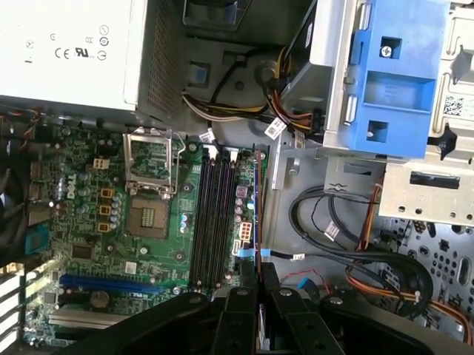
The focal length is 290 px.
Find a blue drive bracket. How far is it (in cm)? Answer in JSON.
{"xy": [392, 82], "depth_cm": 15.7}
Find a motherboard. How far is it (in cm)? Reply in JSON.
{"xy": [112, 214], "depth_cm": 30.8}
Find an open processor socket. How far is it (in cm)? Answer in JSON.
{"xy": [149, 186], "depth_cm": 30.2}
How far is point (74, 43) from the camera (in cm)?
15.8
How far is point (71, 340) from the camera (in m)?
0.32
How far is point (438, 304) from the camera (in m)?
0.24
